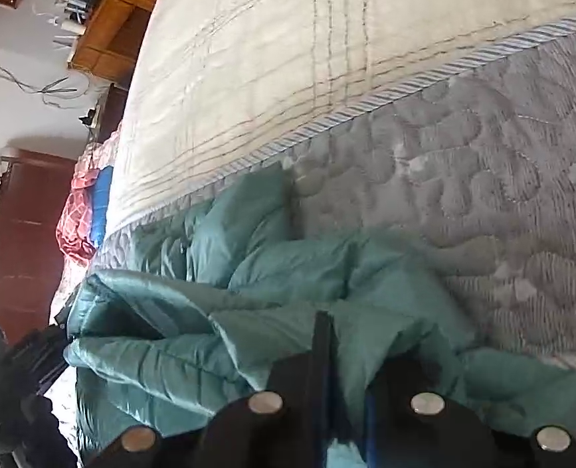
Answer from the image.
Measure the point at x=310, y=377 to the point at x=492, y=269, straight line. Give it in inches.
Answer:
Approximately 4.3 inches.
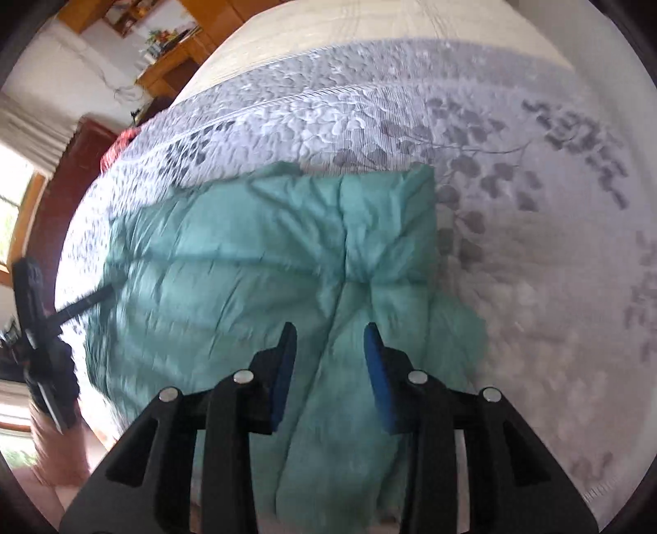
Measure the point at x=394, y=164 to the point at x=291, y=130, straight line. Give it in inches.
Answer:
Approximately 6.0 inches.
